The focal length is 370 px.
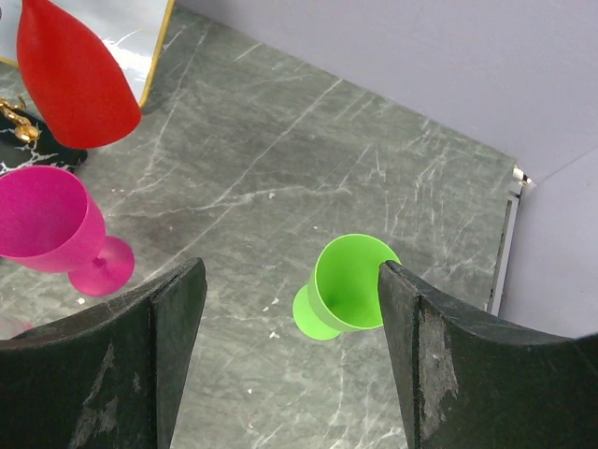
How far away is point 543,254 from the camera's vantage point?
0.52 meters

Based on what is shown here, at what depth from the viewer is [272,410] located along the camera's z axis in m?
0.42

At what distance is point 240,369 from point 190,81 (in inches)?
16.72

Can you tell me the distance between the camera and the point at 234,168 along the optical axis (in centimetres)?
52.1

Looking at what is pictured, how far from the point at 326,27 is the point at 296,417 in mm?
535

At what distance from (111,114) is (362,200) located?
33.8 centimetres

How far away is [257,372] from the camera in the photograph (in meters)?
0.43

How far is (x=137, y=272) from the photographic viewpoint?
1.466 ft

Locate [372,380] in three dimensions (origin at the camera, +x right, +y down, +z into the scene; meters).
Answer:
(0.081, 0.193, 0.447)

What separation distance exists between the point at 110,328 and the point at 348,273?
324mm

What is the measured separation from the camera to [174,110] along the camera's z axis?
54.0 cm

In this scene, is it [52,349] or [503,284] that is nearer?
[52,349]

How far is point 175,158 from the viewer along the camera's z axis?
0.51 metres

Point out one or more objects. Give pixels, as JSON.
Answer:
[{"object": "green glass", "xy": [348, 284]}]

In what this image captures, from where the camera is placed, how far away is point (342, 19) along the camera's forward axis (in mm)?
528

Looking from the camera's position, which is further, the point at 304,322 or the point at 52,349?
the point at 304,322

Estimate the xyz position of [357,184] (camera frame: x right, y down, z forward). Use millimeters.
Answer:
(76, -55, 546)

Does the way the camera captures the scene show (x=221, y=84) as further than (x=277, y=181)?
Yes
